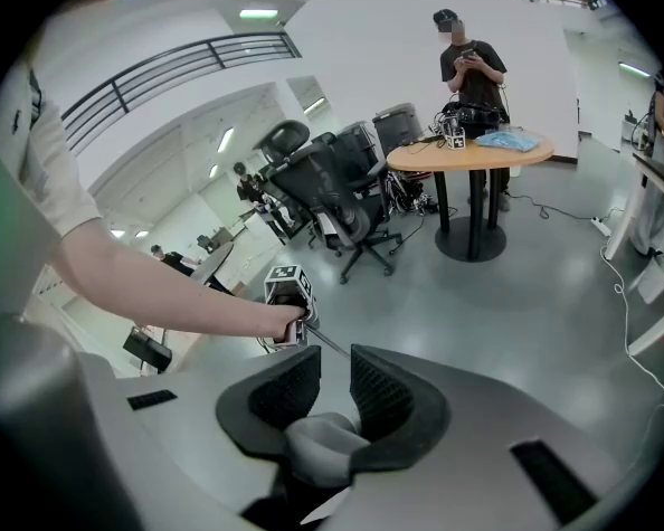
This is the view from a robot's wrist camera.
Q1. In terms of distance to the camera, which is greater: the surface at (210, 196) or the surface at (190, 181)?
A1. the surface at (210, 196)

Q2. What's the depth of the surface at (439, 293) in this frame, in centimetres? Roughly is fine. Spell it out.
A2. ninety-nine centimetres

Q3. Estimate how far from the lens the surface at (262, 330) is. Report lengths in centimetres. Roughly is fine. Spell it out.
A3. twenty-seven centimetres

Q4. How far off is the surface at (411, 283) from whoever took this picture, in centimetres? Roughly is fine. Spell it out.
A4. one hundred fifteen centimetres

Q5. How far does the surface at (208, 181) lie from the point of view of this shot, in centimetres? Roughly is fine. Spell it out.
A5. four hundred eighty-one centimetres

